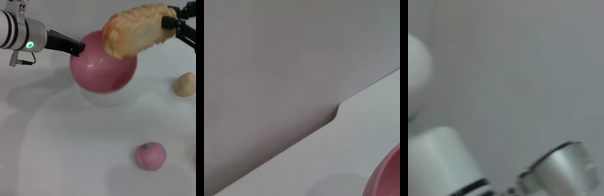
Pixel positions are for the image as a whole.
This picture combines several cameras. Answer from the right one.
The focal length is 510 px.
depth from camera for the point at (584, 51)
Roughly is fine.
78cm
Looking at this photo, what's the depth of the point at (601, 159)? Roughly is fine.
71cm
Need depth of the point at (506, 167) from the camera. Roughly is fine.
90cm
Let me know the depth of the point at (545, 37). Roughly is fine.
87cm
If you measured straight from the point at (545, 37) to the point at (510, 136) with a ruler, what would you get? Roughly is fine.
18cm
